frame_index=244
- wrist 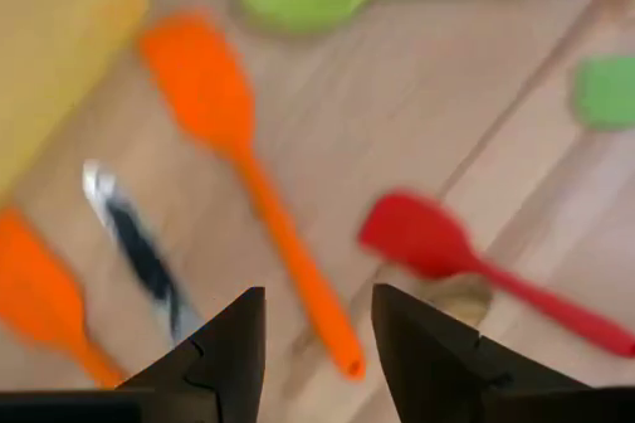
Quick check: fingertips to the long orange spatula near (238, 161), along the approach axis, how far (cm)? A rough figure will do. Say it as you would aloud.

ten centimetres

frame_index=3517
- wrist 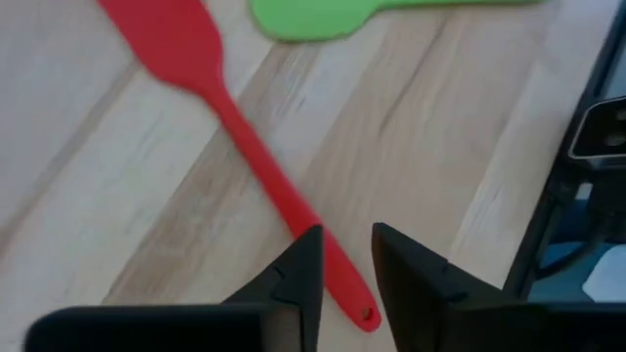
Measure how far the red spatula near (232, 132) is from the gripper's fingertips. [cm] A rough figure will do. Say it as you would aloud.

six centimetres

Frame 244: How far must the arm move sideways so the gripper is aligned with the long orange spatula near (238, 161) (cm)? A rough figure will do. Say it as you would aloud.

three centimetres to the left

